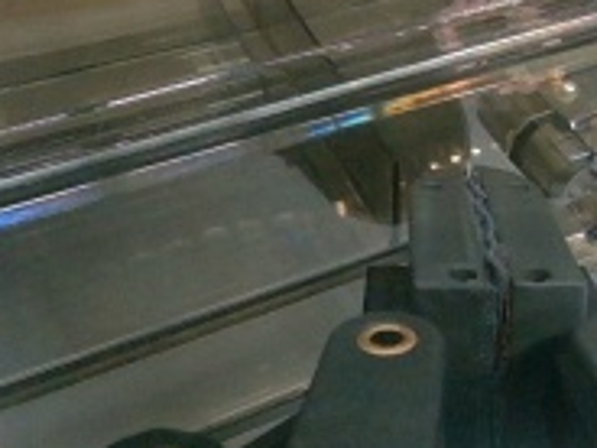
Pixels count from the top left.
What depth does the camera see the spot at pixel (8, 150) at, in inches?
3.3 inches
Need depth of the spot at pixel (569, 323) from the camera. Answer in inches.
3.0 inches
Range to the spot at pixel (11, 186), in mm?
80 millimetres
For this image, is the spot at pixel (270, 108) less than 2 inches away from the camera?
Nope
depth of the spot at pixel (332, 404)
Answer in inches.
2.5 inches
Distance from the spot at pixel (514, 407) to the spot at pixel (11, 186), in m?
0.060 metres
